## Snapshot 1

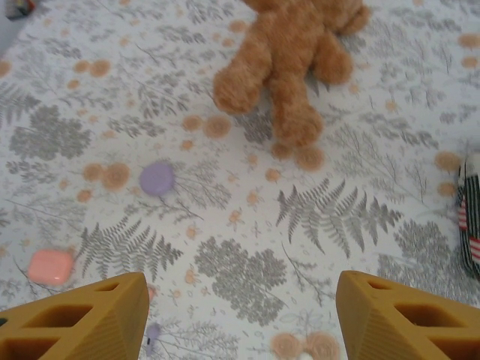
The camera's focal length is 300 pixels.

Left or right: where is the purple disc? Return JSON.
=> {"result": "left"}
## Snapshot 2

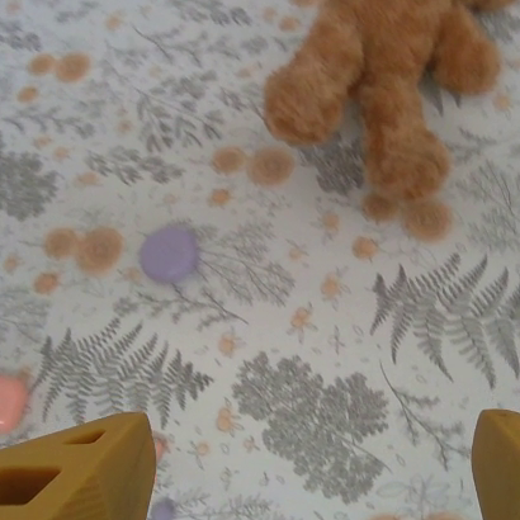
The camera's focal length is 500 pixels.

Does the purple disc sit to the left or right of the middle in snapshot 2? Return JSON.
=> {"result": "left"}
